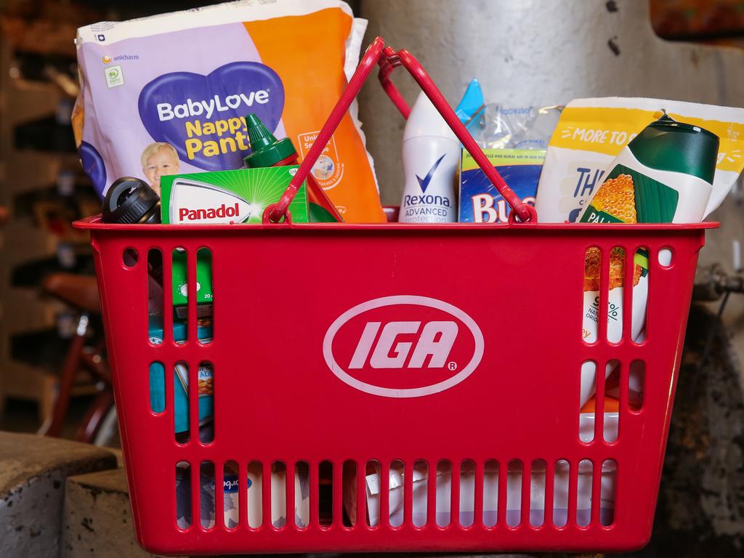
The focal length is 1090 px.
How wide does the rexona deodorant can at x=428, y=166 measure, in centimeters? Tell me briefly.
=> The rexona deodorant can at x=428, y=166 is roughly 4.0 centimeters across.
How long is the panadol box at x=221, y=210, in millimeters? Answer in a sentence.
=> The object referred to as the panadol box at x=221, y=210 is roughly 118 millimeters long.
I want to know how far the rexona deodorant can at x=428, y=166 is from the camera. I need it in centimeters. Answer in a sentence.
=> The distance from the camera to the rexona deodorant can at x=428, y=166 is 84.2 centimeters.
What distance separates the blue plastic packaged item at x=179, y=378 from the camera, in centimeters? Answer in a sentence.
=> In this image, the depth of the blue plastic packaged item at x=179, y=378 is roughly 70.4 centimeters.
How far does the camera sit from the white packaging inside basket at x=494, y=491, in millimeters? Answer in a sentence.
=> Measured from the camera, the white packaging inside basket at x=494, y=491 is 725 millimeters away.
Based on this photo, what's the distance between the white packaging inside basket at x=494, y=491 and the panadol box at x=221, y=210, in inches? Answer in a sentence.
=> The white packaging inside basket at x=494, y=491 and the panadol box at x=221, y=210 are 10.2 inches apart.
